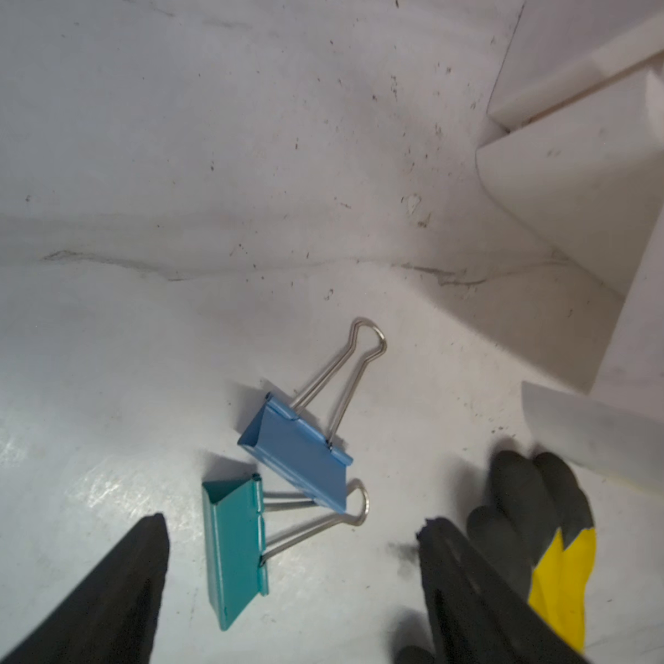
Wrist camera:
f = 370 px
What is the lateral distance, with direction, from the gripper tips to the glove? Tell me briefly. Something like 12.1 centimeters to the right.
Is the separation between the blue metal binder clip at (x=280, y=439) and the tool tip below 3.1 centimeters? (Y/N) N.
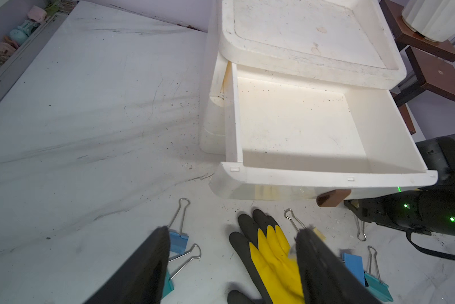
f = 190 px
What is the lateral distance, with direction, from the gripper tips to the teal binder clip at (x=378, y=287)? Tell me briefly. Something like 26.1 centimeters to the right.
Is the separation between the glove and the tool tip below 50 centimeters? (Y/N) Y.
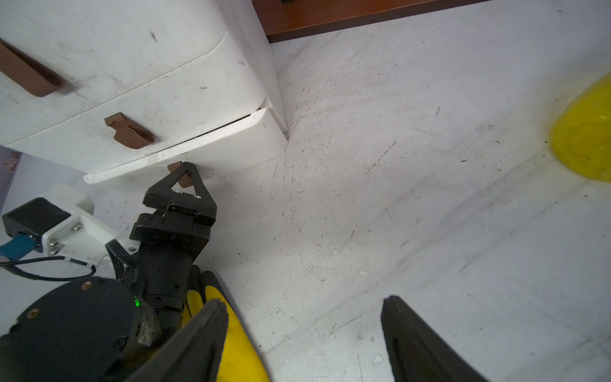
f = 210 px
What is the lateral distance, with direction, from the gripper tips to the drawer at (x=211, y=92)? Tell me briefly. Something like 8.7 centimeters to the left.
